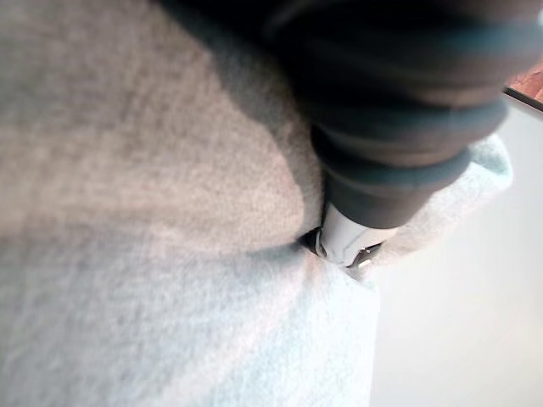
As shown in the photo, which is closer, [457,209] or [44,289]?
[44,289]

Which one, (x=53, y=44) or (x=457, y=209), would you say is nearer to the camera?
(x=53, y=44)

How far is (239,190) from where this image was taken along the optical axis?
0.066 meters

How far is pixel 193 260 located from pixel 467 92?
0.224ft

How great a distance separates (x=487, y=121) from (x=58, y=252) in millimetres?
89

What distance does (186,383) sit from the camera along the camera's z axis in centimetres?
6.2

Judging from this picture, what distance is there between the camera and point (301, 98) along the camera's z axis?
60 millimetres

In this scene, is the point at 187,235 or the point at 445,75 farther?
the point at 187,235

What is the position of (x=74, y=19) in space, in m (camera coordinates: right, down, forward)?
(-0.033, -0.030, 0.041)

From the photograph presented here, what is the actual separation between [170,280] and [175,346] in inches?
0.60

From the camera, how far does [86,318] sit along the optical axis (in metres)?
0.051

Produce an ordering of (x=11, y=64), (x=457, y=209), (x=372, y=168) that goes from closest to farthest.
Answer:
(x=11, y=64), (x=372, y=168), (x=457, y=209)

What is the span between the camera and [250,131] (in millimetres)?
61

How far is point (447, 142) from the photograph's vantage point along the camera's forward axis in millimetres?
53

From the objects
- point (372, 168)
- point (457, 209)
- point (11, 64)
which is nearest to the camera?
point (11, 64)

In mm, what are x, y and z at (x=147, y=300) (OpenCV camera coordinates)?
(-29, 20, 58)

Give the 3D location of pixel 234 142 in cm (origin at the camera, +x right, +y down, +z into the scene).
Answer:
(-1.0, -1.6, 6.0)

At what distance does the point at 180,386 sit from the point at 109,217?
0.042 m

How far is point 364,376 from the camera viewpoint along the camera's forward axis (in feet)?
0.369

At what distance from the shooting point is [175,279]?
2.45 inches

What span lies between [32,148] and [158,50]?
27mm

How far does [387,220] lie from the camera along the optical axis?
0.071m

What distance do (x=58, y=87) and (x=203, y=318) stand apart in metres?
0.056
